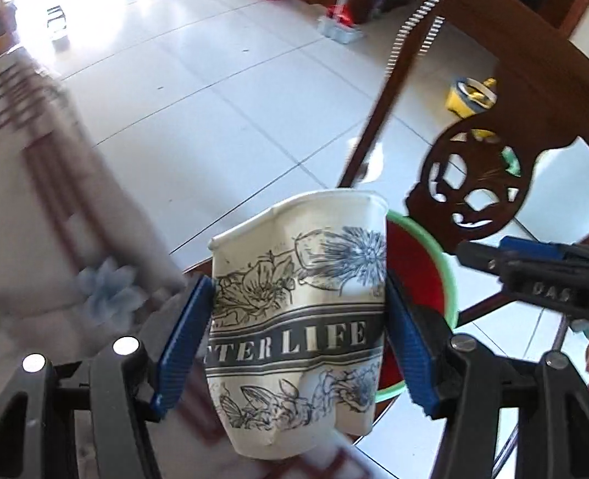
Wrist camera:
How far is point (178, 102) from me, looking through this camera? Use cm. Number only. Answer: 133.7
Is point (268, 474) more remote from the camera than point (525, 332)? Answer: no
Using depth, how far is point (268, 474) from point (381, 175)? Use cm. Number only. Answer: 125.7
